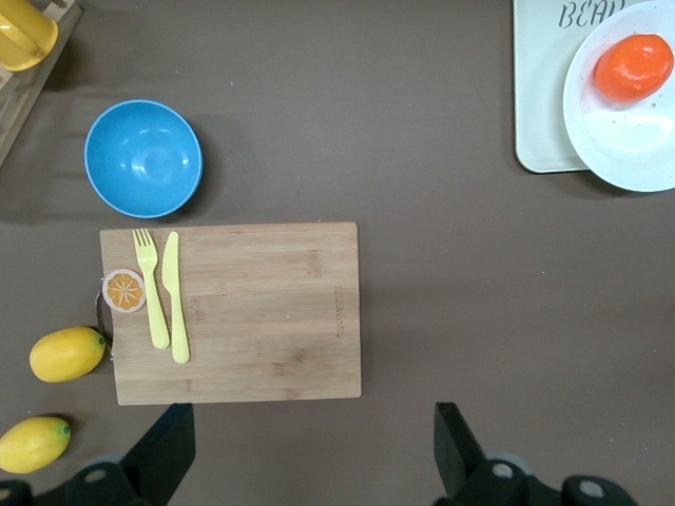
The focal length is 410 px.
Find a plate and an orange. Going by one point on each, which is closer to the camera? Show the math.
Plate: at (633, 148), depth ≈ 53.6 cm
Orange: at (634, 66), depth ≈ 47.9 cm
Depths: 47.9 < 53.6
Closer to the camera: orange
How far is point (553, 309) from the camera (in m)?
0.561
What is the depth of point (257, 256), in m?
0.529
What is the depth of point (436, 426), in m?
0.145
